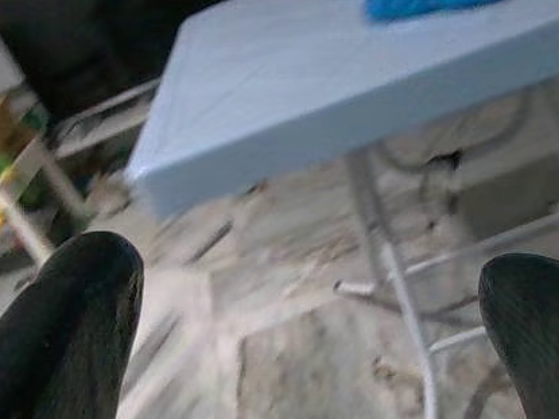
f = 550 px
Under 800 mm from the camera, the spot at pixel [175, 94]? Yep
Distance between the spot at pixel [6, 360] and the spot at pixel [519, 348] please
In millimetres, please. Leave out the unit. 77
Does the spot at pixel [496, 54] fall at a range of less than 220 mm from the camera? Nope
